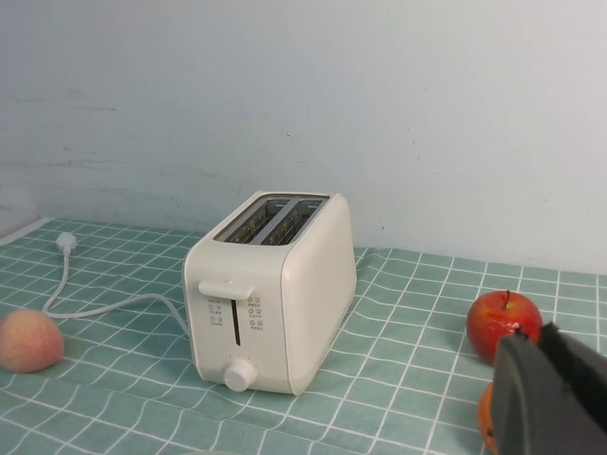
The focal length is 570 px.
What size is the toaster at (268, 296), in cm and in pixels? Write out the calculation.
Actual span: about 24.3 cm
Edges: (267, 391), (271, 192)
Span in the image = sqrt((271 - 267)^2 + (391 - 192)^2) = 199 px
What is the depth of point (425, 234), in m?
0.913
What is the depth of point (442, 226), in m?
0.896
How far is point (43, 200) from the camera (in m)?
1.256
